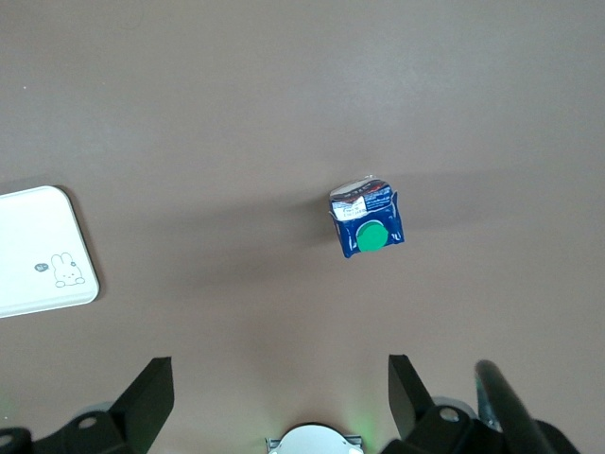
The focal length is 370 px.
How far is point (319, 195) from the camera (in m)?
0.594
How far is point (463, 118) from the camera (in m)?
0.547
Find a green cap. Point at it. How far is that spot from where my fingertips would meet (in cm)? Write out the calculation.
Where the fingertips would meet: at (280, 361), depth ≈ 16.4 cm
Green cap: at (372, 235), depth ≈ 39.1 cm
Ahead = object depth - fingertip depth = 39.1 - 16.4 = 22.7 cm
Right of the fingertips ≈ 8.3 cm
Down from the fingertips ≈ -5.2 cm
Distance = √(ahead² + right² + down²) = √(22.7² + 8.3² + (-5.2)²) = 24.7 cm
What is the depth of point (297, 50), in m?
0.544
